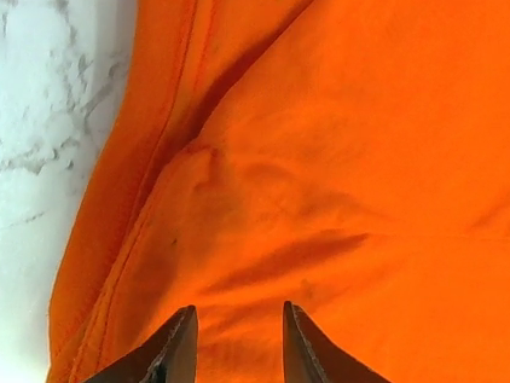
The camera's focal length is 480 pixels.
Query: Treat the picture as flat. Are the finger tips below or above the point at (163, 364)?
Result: above
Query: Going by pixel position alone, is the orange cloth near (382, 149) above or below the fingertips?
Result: above
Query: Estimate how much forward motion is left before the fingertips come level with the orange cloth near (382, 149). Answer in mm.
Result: 58
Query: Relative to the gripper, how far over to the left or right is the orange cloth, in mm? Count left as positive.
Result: -52
